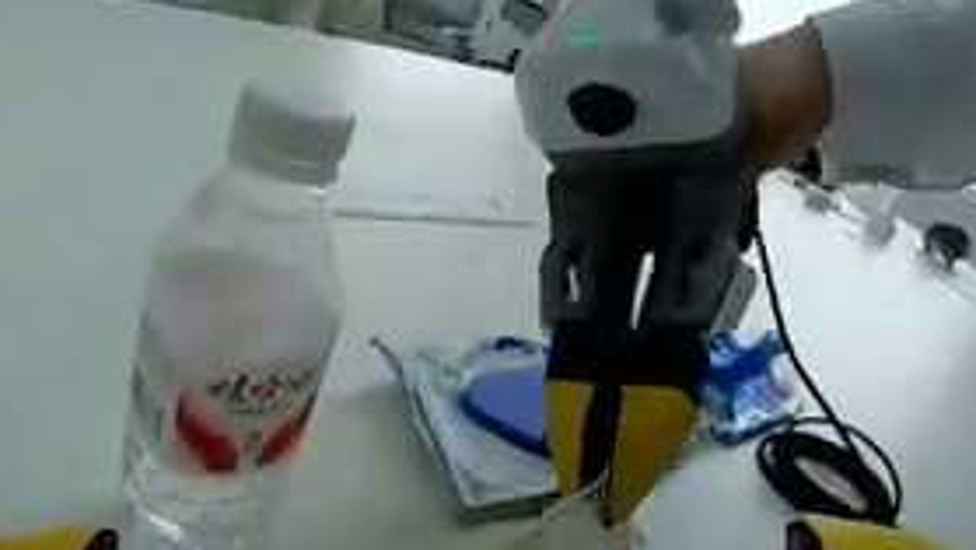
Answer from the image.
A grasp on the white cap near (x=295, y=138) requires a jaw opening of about 3.0 cm.
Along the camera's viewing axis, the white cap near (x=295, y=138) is 18.6 cm out.
